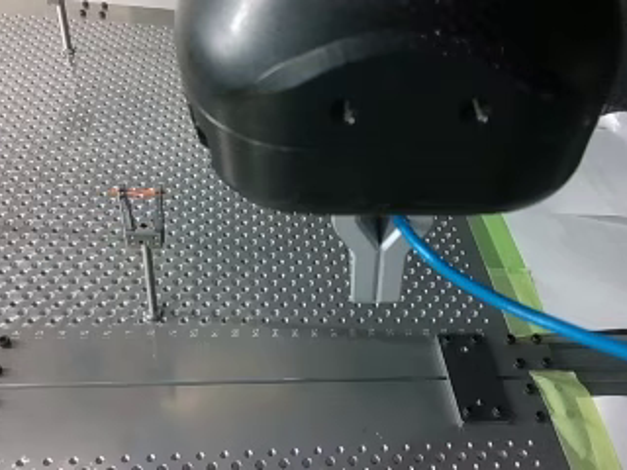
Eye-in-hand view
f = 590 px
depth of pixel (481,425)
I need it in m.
0.554 metres

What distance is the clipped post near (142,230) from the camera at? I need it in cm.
50.7 centimetres

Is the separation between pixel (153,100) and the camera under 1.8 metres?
yes

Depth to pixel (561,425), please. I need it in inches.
22.2 inches

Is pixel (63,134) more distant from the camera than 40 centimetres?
yes

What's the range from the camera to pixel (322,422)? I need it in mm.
536 millimetres

